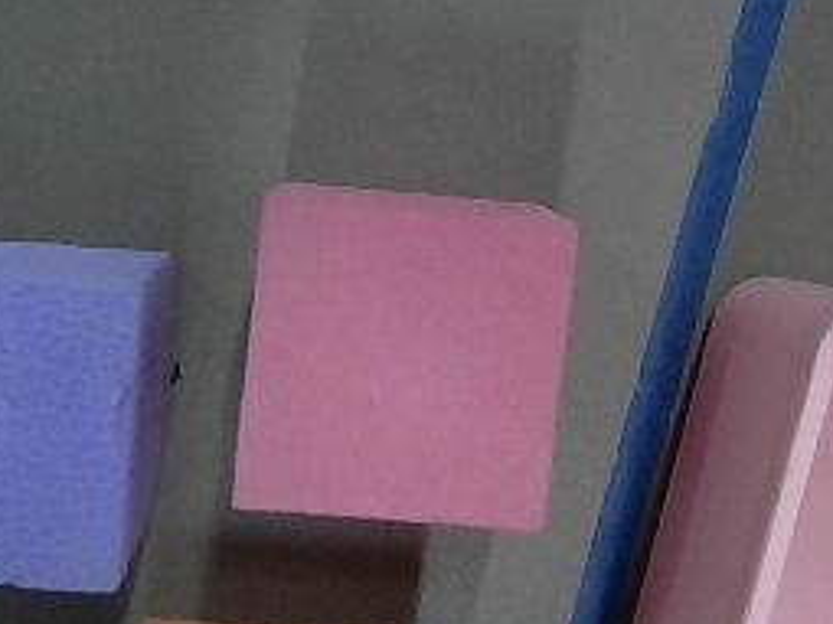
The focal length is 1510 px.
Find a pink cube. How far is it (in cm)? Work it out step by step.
Location: (406, 312)
Opposite edges: (390, 519), (422, 197)
Size in the image = √((422 − 390)² + (519 − 197)²) = 324 px
Physical size ≈ 6.1 cm
Depth = focal length × physical size ÷ size in the image = 1510 × 6.1 ÷ 324 = 28.4 cm
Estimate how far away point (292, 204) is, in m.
0.281
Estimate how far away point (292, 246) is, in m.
0.281
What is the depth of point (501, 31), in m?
0.340
